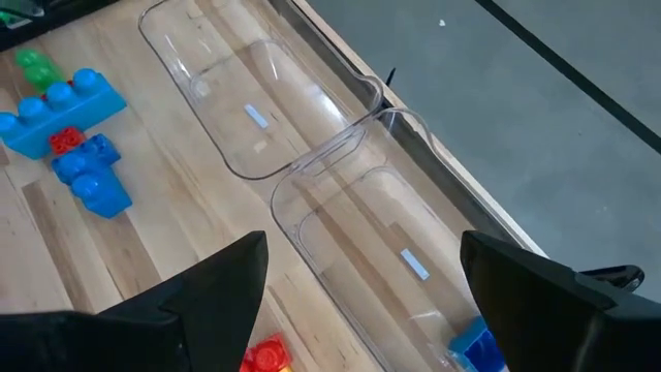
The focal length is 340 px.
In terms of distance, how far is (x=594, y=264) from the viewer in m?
1.264

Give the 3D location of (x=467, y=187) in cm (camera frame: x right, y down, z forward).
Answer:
(15.6, 0.1, 40.0)

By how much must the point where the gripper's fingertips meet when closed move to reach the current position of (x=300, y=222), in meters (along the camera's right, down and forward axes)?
(-0.053, 0.023, 0.283)

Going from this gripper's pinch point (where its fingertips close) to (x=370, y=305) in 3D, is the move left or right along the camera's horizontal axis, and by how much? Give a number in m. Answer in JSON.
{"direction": "right", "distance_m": 0.026}

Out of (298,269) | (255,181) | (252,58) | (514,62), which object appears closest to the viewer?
(298,269)

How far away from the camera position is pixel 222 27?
49.7 centimetres

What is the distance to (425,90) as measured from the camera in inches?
61.15

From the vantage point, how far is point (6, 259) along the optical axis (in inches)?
14.46

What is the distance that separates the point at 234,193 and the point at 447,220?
0.255m

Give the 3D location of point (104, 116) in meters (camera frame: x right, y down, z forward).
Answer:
(-0.300, -0.092, 0.431)

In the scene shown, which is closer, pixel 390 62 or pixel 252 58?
pixel 252 58

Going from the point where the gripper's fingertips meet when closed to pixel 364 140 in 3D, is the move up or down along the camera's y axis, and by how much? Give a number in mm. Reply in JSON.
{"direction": "up", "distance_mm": 79}

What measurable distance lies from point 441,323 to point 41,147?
0.507m

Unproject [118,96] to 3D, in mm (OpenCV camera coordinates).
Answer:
(-278, -115, 424)

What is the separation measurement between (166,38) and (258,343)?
43.7 centimetres

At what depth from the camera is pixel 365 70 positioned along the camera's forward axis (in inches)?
18.31

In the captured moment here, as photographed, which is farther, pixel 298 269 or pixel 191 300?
pixel 298 269

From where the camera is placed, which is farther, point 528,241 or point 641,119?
point 641,119

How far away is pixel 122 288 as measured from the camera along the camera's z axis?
0.360 meters

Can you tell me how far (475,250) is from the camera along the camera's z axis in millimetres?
97

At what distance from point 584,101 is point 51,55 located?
191.2cm

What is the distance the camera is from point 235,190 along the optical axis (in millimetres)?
404

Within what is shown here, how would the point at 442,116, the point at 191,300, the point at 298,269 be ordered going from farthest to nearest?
the point at 442,116 > the point at 298,269 > the point at 191,300

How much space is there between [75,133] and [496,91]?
63.82 inches

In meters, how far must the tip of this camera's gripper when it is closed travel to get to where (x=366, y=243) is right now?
0.282

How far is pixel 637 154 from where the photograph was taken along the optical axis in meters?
1.456

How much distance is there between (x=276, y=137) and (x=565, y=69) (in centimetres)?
176.0
